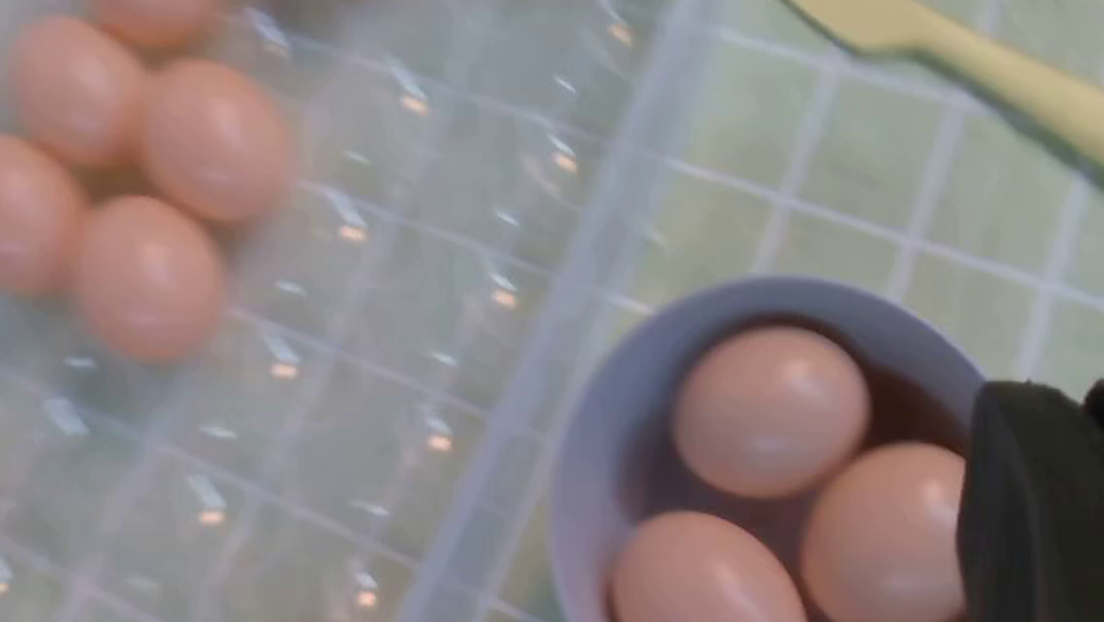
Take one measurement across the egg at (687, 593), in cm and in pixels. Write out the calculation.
True span ≈ 4.7 cm
Opposite edges: (611, 593), (797, 593)
Span in the image = 797 - 611 = 186 px
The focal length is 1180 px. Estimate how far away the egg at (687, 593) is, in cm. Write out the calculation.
Distance from the camera = focal length × true span / span in the image = 1180 × 4.7 / 186 = 29.8 cm
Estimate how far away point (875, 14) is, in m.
0.375
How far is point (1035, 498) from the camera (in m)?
0.090
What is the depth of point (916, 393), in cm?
31.5
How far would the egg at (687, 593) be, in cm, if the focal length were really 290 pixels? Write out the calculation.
Distance from the camera = focal length × true span / span in the image = 290 × 4.7 / 186 = 7.3 cm
